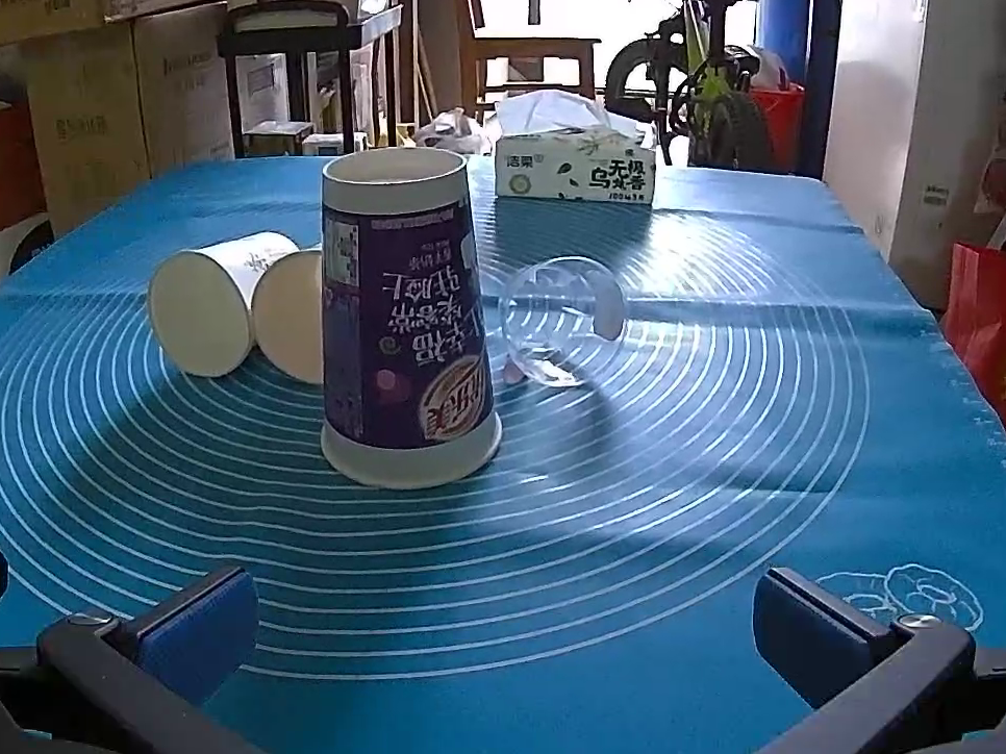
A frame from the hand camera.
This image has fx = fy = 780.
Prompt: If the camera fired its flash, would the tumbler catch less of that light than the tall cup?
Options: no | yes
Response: yes

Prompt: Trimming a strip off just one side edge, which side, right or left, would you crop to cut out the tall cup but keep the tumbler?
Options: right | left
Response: left

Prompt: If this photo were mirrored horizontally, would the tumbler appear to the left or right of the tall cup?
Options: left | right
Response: left

